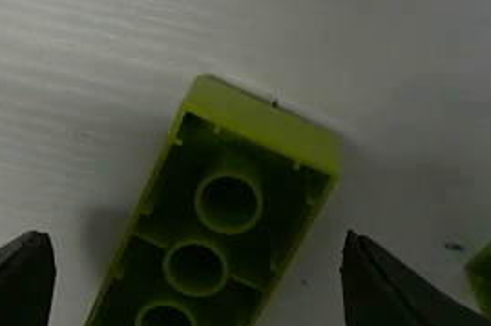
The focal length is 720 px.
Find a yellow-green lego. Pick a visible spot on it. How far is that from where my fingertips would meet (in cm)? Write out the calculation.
Where the fingertips would meet: at (196, 250), depth ≈ 14.9 cm
Yellow-green lego: at (245, 173), depth ≈ 13.1 cm
Ahead = object depth - fingertip depth = 13.1 - 14.9 = -1.8 cm
Right of the fingertips ≈ 1.0 cm
Down from the fingertips ≈ -1.6 cm
Total distance = sqrt(ahead^2 + right^2 + down^2) = sqrt((-1.8)^2 + 1.0^2 + (-1.6)^2) = 2.6 cm
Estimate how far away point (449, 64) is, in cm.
14.3
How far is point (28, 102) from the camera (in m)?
0.156
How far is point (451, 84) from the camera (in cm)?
14.5
